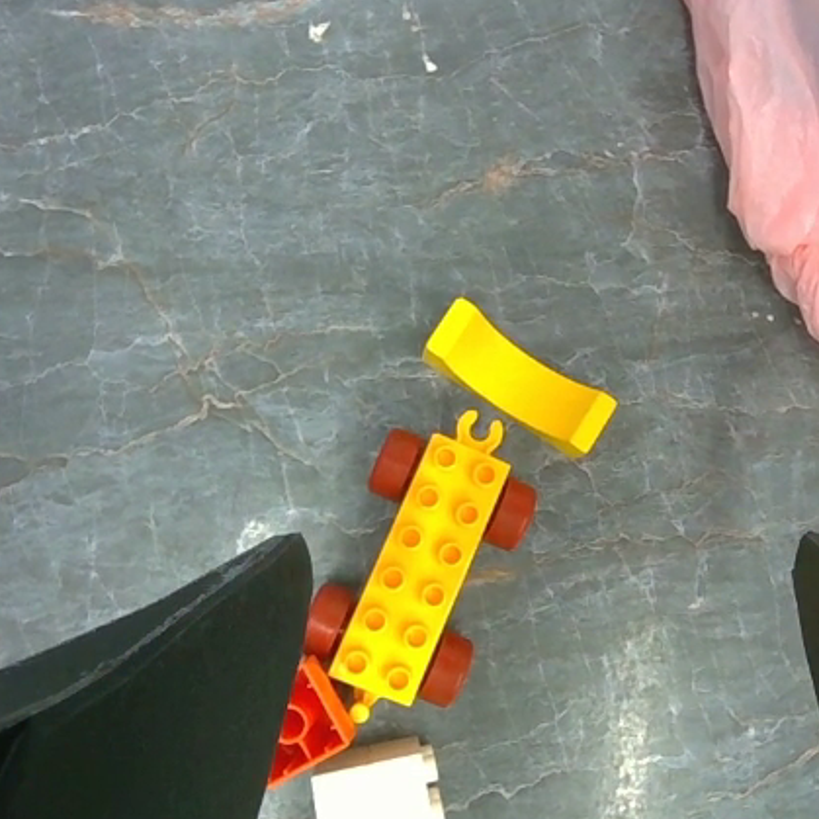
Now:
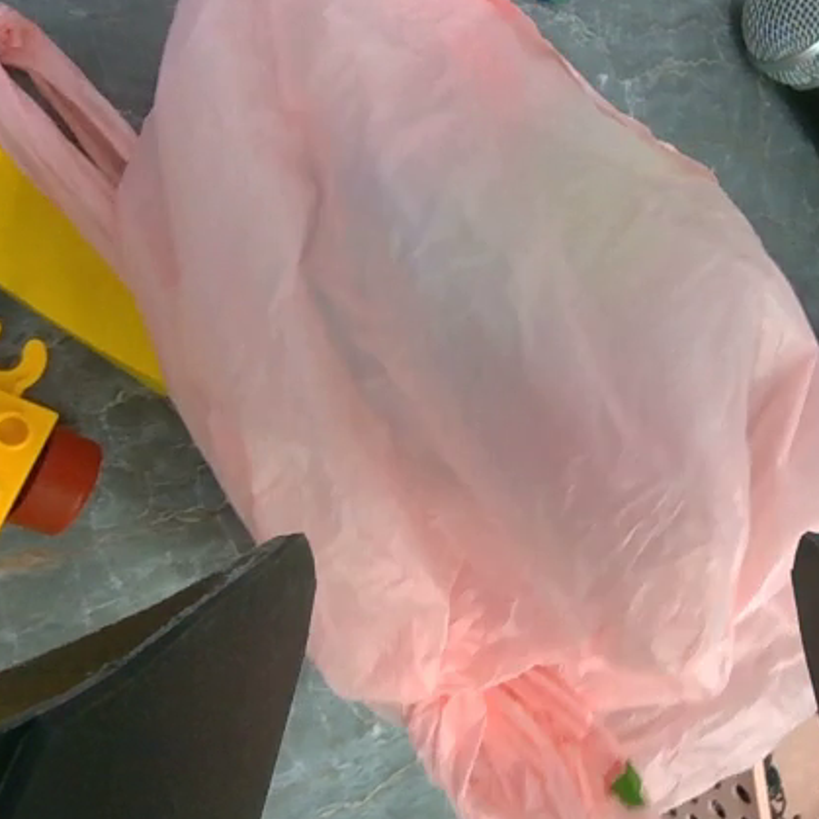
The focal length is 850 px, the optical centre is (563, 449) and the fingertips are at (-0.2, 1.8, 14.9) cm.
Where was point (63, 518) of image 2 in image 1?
[515, 536]
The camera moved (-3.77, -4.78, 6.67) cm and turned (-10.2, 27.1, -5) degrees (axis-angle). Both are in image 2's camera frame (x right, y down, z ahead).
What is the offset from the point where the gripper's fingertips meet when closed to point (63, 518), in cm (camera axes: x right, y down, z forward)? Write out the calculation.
Match in image 1: (515, 536)
Lens distortion: small
With the camera's turn undone = (515, 536) rotated by (10.2, -27.1, 5) degrees = (64, 358)
Shift in y = 358 − 518 = -160 px
Pixels from centre = 358 − 449 = -91 px
Depth = (focal length × move down − pixels from centre × move ahead) / shift = (850 × (-4.78) − (-91) × 6.67) / (-160) = (-4063 − (-606.97)) / (-160) = -3456.03 / (-160) = 21.6 cm
Right of the camera = (x − centre x) × depth / focal length = (63 − 563) × 21.6 / 850 = -12.7 cm
Down from the camera = (y − centre y) × depth / focal length = (518 − 449) × 21.6 / 850 = 1.8 cm
Offset = (right, down, depth) − fingertips = (-12.7, 1.8, 21.6) − (-0.2, 1.8, 14.9) = (-12.5, 0.0, 6.7) cm
Between the fingers? no
